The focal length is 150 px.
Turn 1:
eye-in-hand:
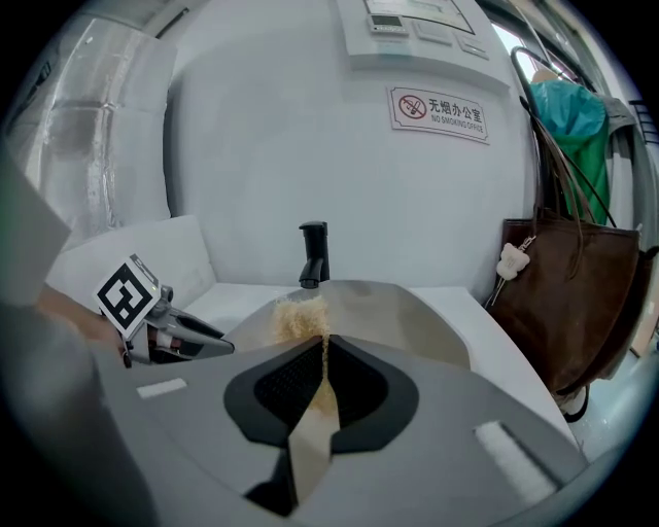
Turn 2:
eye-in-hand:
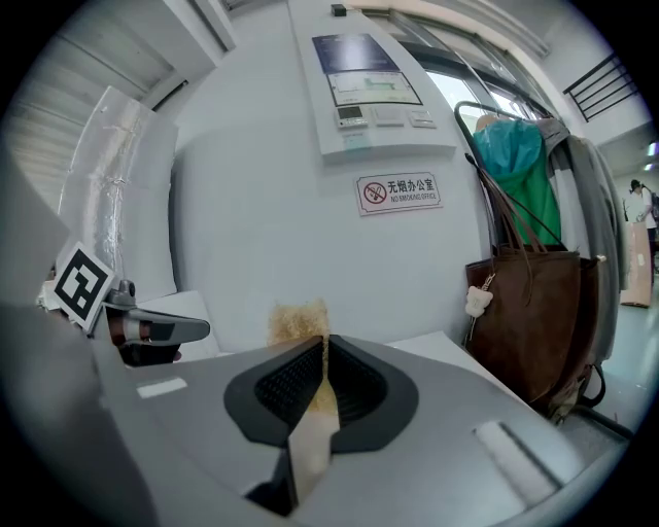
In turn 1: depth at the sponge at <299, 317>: 4.9 inches
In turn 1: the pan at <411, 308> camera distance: 7.0 inches
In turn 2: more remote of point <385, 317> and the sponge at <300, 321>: point <385, 317>
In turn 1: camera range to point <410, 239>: 12.9 inches
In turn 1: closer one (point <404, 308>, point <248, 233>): point <404, 308>
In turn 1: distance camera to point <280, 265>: 15.9 inches
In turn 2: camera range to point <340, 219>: 16.4 inches
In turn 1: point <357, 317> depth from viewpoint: 9.8 inches
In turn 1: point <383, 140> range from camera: 10.7 inches
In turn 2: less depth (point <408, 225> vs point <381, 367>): point <381, 367>
